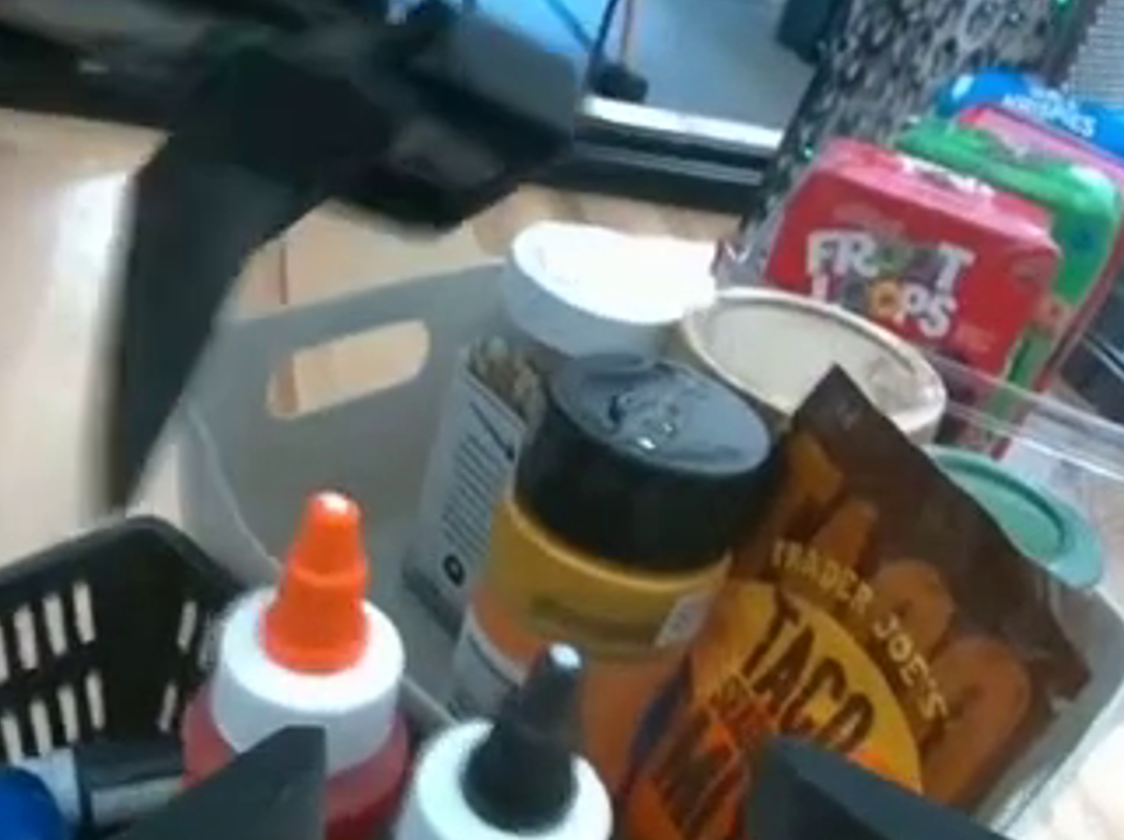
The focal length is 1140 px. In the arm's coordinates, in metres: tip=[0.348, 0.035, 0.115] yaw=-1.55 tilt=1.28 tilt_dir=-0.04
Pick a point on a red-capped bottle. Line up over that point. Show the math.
Red-capped bottle: pixel (309, 659)
Going straight down, the gripper lands: below the image
Gap right in the image ~ -0.026 m
Gap up in the image ~ 0.042 m
Image right, in the arm's axes = (cos(yaw), sin(yaw)) = (cos(-1.55), sin(-1.55)) = (0.021, -1.000)
Image up, in the arm's axes = (-sin(yaw), cos(yaw)) = (1.000, 0.021)
Move = gap right * image right + gap up * image up = -0.026 * (0.021, -1.000) + 0.042 * (1.000, 0.021) = (0.041, 0.027) m
Goal = tip + move = (0.348, 0.035) + (0.041, 0.027) = (0.389, 0.062) m
Length of the move = sqrt(0.041**2 + 0.027**2) = 0.049 m
Already lined up (within 0.02 m)? 0.049 >= 0.02, so no
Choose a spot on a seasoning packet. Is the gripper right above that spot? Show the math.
Seasoning packet: pixel (887, 652)
Going straight down, the gripper lands: below the image
Gap right in the image ~ 0.068 m
Gap up in the image ~ 0.067 m
Image right, in the arm's axes = (cos(yaw), sin(yaw)) = (cos(-1.55), sin(-1.55)) = (0.021, -1.000)
Image up, in the arm's axes = (-sin(yaw), cos(yaw)) = (1.000, 0.021)
Move = gap right * image right + gap up * image up = 0.068 * (0.021, -1.000) + 0.067 * (1.000, 0.021) = (0.068, -0.067) m
Goal = tip + move = (0.348, 0.035) + (0.068, -0.067) = (0.416, -0.032) m
Length of the move = sqrt(0.068**2 + (-0.067)**2) = 0.095 m
Lined up (within 0.02 m)? 0.095 >= 0.02, so no
